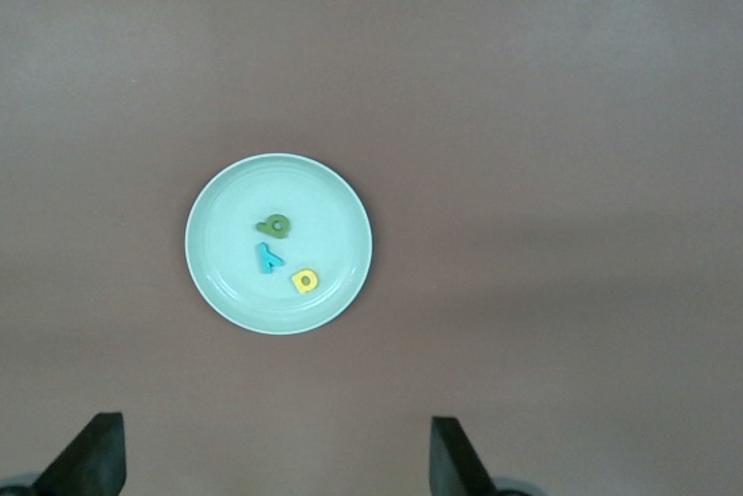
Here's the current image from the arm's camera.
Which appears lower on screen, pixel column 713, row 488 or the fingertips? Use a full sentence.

In the camera image, pixel column 713, row 488 appears lower than the fingertips.

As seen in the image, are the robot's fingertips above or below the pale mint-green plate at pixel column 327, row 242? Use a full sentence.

In the image, the robot's fingertips are below the pale mint-green plate at pixel column 327, row 242.

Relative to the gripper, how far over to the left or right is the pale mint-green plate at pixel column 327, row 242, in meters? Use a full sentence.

The left/right gap between the gripper fingers and the pale mint-green plate at pixel column 327, row 242 measures 0.026 meters to the right.

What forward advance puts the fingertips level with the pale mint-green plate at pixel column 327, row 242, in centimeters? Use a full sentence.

Depth-wise, along the approach, the pale mint-green plate at pixel column 327, row 242 lies in front of the fingers by 41.2 centimeters.

